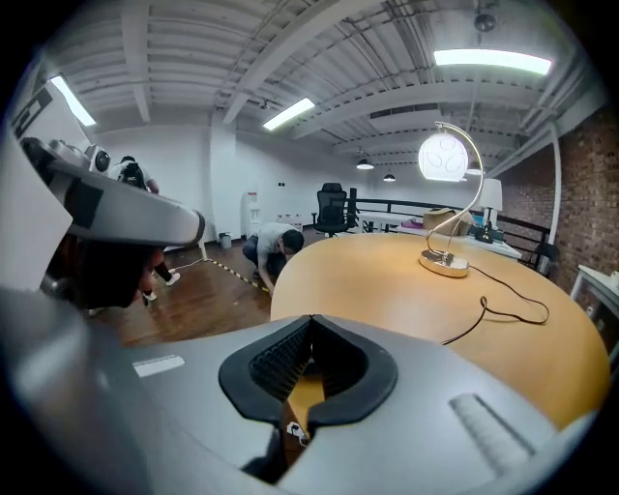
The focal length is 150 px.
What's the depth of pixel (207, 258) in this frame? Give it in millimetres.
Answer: The camera is 2240 millimetres from pixel (207, 258).
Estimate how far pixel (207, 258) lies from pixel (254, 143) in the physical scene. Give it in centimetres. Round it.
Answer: Straight line: 283 centimetres.
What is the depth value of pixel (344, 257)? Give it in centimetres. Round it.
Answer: Roughly 43 centimetres from the viewpoint.
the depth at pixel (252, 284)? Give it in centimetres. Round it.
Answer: Around 159 centimetres.
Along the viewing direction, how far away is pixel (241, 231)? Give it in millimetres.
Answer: 3264 millimetres.
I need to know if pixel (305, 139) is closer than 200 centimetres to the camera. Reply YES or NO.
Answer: NO
